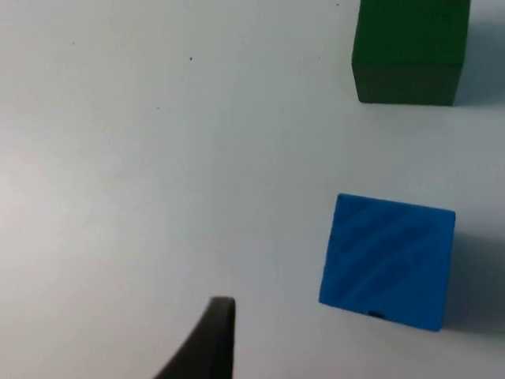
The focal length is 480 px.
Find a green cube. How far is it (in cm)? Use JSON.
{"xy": [409, 50], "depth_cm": 22.3}
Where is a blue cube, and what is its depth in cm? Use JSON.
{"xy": [387, 260], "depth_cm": 19.6}
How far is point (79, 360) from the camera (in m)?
0.288
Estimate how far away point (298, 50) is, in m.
0.293
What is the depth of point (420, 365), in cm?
23.6
